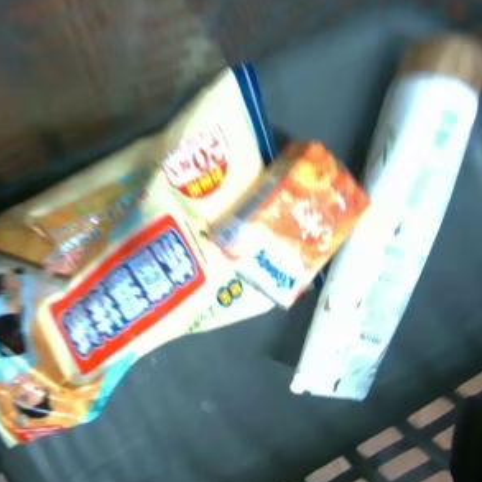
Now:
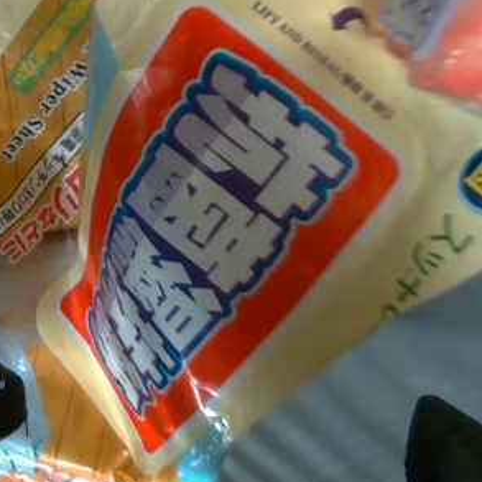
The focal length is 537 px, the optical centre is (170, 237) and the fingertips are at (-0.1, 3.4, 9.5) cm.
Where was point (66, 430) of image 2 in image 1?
[42, 361]
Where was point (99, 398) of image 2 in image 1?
[57, 351]
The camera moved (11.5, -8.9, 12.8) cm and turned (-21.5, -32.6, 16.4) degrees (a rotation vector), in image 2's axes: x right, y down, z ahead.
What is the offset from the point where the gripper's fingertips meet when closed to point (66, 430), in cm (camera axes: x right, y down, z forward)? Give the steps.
Match in image 1: (42, 361)
Lens distortion: small
Corrected for the turn = (42, 361) rotated by (21.5, 32.6, -16.4) degrees = (368, 140)
Parallax in x = 368 − 66 = 302 px
Pixels from centre = 368 − 170 = 198 px
Depth = (focal length × move right − pixels from centre × move ahead) ÷ parallax = (537 × 11.5 − 198 × 12.8) ÷ 302 = (6175.5 − 2534.4) ÷ 302 = 3641.1 ÷ 302 = 12.1 cm
Right of the camera = (x − centre x) × depth ÷ focal length = (66 − 170) × 12.1 ÷ 537 = -2.3 cm
Down from the camera = (y − centre y) × depth ÷ focal length = (430 − 237) × 12.1 ÷ 537 = 4.3 cm
Offset = (right, down, depth) − fingertips = (-2.3, 4.3, 12.1) − (-0.1, 3.4, 9.5) = (-2.2, 0.9, 2.6) cm
Would closing now pinch that exact spot? no
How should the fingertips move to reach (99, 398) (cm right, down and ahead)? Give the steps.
Match in image 1: (57, 351)
Lens distortion: small
Corrected for the turn = (57, 351) rotated by (21.5, 32.6, -16.4) degrees = (381, 126)
Parallax in x = 381 − 99 = 282 px
Pixels from centre = 381 − 170 = 211 px
Depth = (focal length × move right − pixels from centre × move ahead) ÷ parallax = (537 × 11.5 − 211 × 12.8) ÷ 282 = (6175.5 − 2700.8) ÷ 282 = 3474.7 ÷ 282 = 12.3 cm
Right of the camera = (x − centre x) × depth ÷ focal length = (99 − 170) × 12.3 ÷ 537 = -1.6 cm
Down from the camera = (y − centre y) × depth ÷ focal length = (398 − 237) × 12.3 ÷ 537 = 3.7 cm
Offset = (right, down, depth) − fingertips = (-1.6, 3.7, 12.3) − (-0.1, 3.4, 9.5) = (-1.5, 0.3, 2.8) cm
Would closing now pinch that exact spot? no
